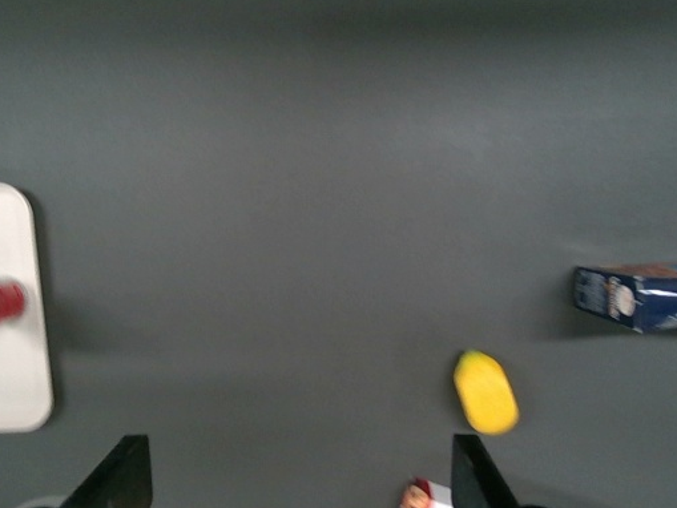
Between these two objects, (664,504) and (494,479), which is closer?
(494,479)

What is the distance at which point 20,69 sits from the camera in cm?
55.6

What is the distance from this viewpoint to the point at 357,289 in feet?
1.857

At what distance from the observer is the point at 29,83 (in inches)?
21.91

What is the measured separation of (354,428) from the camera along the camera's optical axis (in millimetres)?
580

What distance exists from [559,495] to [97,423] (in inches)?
21.14

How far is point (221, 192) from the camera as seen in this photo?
560 mm

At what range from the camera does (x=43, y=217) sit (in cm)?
56.6

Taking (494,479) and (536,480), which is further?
(536,480)

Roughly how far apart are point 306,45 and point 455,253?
0.897 feet

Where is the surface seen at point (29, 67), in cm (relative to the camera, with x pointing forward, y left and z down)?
(55.5, 33.8, -20.5)

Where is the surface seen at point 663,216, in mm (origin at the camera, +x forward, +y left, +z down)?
(555, -349, -41)

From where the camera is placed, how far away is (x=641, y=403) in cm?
56.4

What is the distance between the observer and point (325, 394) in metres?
0.578

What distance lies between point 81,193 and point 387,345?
1.246 ft

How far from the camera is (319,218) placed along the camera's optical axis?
1.839 feet

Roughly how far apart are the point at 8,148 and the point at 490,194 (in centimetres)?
53.3

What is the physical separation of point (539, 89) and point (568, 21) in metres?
0.076

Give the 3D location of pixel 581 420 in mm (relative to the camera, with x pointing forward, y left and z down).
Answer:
(568, -271, 186)

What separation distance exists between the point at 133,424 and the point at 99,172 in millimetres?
292
